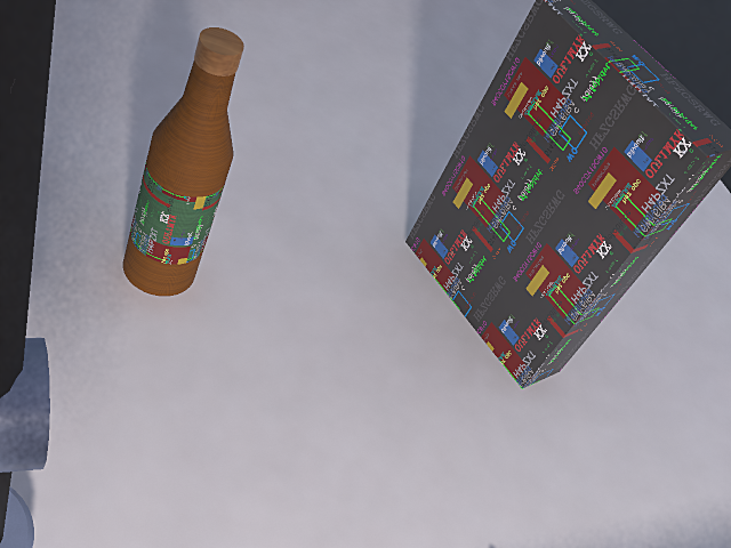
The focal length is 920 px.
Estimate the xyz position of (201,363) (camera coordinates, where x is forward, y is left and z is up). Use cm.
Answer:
(71.8, 12.8, -7.0)

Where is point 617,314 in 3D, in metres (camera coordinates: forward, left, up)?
(0.930, -0.254, -0.041)

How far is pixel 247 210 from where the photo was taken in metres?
0.848

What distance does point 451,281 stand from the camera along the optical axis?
854 millimetres

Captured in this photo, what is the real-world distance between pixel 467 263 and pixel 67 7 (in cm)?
49.8

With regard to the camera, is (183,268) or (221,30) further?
(183,268)

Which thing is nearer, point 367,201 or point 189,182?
point 189,182

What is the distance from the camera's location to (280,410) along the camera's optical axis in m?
0.714

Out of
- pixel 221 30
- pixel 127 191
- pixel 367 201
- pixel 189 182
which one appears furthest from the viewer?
pixel 367 201

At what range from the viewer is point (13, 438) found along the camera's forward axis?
42.4cm

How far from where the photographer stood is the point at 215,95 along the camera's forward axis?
0.623 m

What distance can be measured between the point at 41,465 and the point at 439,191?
0.483 metres

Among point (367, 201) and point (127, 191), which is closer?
point (127, 191)

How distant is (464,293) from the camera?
845 mm

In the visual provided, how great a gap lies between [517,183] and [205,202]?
259 mm

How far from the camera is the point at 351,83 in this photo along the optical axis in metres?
1.040

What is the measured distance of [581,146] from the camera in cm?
70.2

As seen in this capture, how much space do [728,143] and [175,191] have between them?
39.3 centimetres

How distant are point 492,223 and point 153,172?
0.966ft

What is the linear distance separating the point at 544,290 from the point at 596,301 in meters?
0.047

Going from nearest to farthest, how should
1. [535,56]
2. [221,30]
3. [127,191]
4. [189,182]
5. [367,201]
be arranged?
[221,30], [189,182], [535,56], [127,191], [367,201]

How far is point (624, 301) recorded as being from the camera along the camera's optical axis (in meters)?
0.947

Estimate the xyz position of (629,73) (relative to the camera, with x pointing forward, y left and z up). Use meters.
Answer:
(0.664, -0.191, 0.145)
